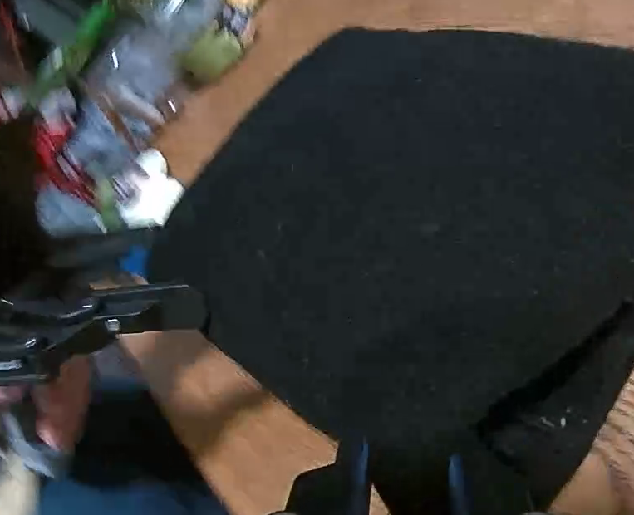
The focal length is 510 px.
Checking point x=440, y=170 against point x=577, y=388, the one with less depth is point x=577, y=388.
The camera sees point x=504, y=481 at a depth of 0.086 m.
The camera sees point x=439, y=149 at a depth of 0.233 m.
The distance separating point x=440, y=170 and point x=65, y=263 is roughly 0.185 m.
In this image, the depth of point x=588, y=288 is roughly 0.159 m.
In this image, the depth of point x=592, y=404 is roughly 0.148 m.
Point x=65, y=263 lies at roughly 0.234 m from the camera.
